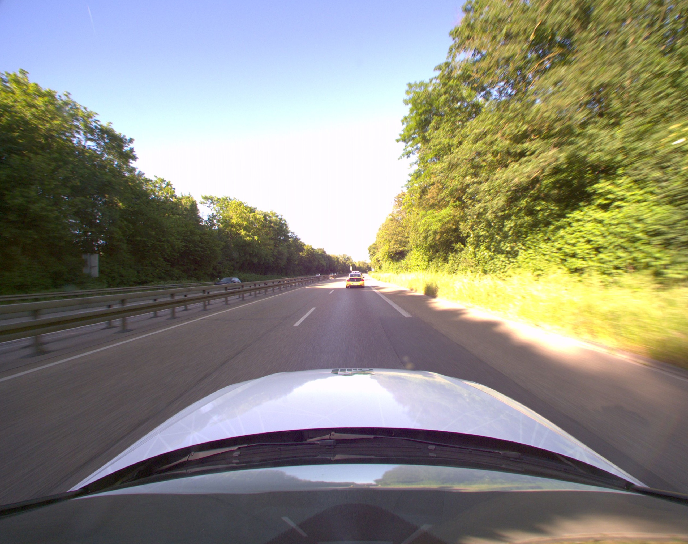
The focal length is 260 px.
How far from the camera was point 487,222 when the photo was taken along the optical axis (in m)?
15.8

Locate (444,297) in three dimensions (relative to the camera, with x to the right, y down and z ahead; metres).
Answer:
(5.24, 1.46, 14.10)

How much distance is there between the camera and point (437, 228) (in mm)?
20946

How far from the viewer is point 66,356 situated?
4.75m

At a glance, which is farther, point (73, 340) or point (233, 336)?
point (73, 340)

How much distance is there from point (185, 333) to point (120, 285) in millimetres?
26720

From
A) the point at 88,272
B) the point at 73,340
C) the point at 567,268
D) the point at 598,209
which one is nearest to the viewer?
the point at 73,340

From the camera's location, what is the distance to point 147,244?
29.3m

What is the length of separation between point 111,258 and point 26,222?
7639 millimetres

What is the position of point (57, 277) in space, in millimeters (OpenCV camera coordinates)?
(-23020, 571, 20319)

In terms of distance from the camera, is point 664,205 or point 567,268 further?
point 567,268

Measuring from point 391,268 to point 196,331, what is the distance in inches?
2028

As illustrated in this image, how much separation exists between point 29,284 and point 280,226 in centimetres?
6286

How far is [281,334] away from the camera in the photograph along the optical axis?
20.7 ft

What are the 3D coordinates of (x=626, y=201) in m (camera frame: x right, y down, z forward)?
(9.37, -2.30, 8.70)

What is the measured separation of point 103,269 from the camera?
78.8ft

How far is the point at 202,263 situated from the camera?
38420mm

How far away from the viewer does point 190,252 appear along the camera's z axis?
35.5m

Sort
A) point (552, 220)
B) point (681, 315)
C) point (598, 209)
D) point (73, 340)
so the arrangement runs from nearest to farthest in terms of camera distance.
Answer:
point (681, 315) < point (73, 340) < point (598, 209) < point (552, 220)

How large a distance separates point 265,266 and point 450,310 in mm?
65940

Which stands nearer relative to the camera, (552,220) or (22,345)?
(22,345)

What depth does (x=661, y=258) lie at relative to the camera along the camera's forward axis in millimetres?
7054

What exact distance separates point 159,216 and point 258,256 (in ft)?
87.8
